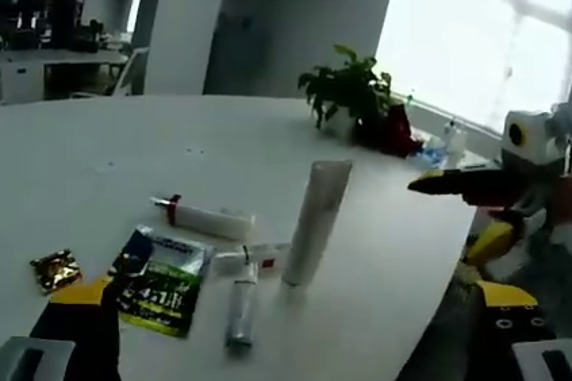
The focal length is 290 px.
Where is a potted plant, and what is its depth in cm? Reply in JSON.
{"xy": [349, 97], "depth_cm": 103.8}
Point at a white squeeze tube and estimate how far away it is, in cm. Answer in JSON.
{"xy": [329, 177], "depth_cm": 26.9}
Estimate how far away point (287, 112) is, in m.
1.305
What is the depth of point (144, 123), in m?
0.759
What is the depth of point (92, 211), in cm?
36.4
